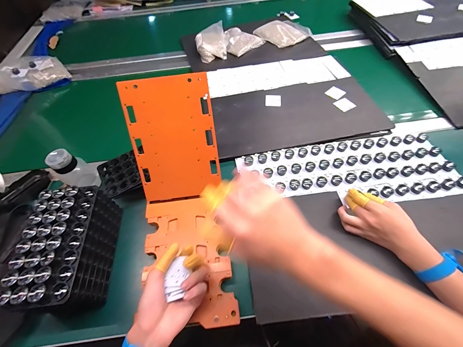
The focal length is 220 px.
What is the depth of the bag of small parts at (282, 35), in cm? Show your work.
Endpoints: (253, 31), (311, 35)
Real size ≈ 23.4 cm
Size in the image = sqrt((311 - 253)^2 + (35 - 31)^2) = 58 px
Distance = focal length * real size / size in the image = 220 * 23.4 / 58 = 88.8 cm
